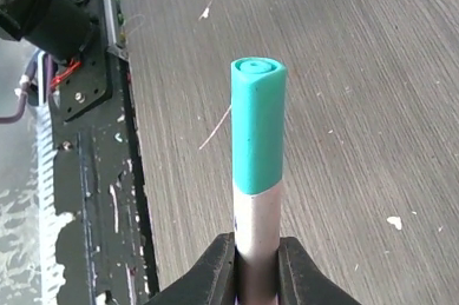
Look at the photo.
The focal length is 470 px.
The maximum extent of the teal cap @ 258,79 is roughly 3.1 centimeters.
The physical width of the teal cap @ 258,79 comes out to 1.2 centimeters.
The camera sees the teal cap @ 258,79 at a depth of 9.7 centimeters.
